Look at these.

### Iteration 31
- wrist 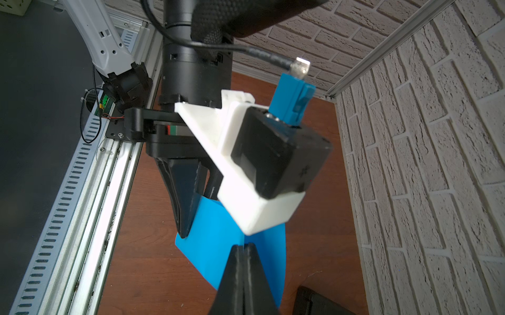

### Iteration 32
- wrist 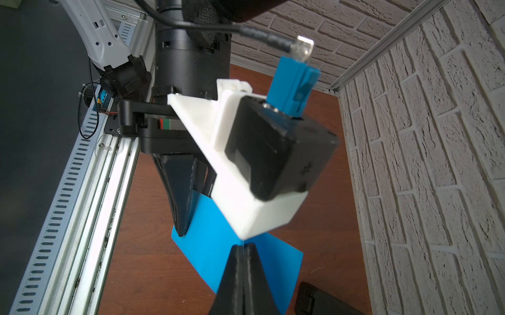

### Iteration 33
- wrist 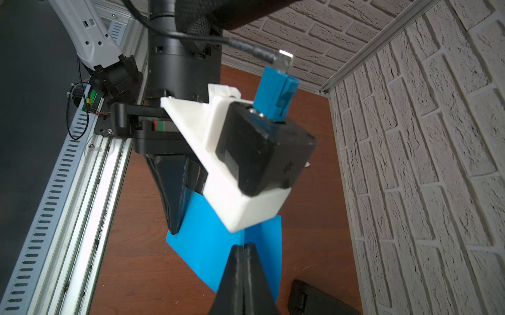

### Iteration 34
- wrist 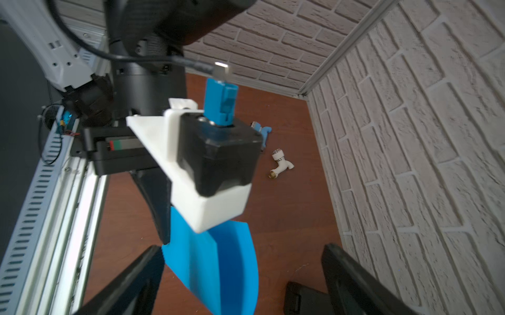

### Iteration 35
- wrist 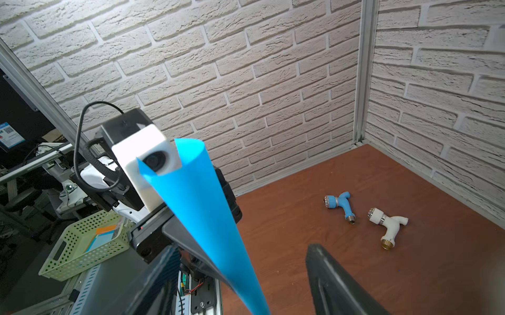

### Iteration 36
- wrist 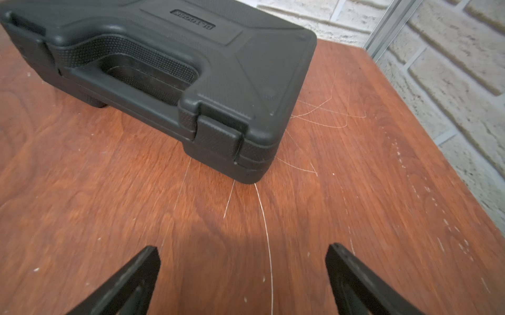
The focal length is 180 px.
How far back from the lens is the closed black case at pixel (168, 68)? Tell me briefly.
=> Approximately 14 cm.
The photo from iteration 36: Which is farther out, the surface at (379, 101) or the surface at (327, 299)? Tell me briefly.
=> the surface at (379, 101)
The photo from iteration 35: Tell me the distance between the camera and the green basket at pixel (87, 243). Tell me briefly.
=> Around 78 cm.
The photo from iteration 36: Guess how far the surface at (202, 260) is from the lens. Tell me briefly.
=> 12 cm from the camera.
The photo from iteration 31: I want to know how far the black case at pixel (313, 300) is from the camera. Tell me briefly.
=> It's 43 cm away.
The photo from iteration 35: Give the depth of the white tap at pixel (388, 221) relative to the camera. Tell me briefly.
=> Around 48 cm.
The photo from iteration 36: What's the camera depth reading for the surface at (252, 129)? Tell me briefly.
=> Its depth is about 11 cm.
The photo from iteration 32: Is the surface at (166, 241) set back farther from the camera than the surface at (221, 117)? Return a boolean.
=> True
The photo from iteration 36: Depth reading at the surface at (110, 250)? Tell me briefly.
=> Somewhere near 11 cm.
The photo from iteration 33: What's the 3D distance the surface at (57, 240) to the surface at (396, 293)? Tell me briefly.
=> The distance is about 84 cm.
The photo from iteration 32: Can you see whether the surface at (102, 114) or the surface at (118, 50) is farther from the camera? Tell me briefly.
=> The surface at (102, 114), it's more distant.
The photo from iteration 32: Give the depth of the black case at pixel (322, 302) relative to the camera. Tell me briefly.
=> Depth: 43 cm.
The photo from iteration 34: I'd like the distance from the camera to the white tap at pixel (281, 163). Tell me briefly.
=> About 61 cm.
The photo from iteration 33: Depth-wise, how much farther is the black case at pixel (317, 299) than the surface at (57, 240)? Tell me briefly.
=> by 9 cm
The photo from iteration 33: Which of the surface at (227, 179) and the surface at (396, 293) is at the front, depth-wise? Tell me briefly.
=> I'd say the surface at (227, 179).
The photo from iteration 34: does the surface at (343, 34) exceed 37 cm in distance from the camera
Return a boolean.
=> True
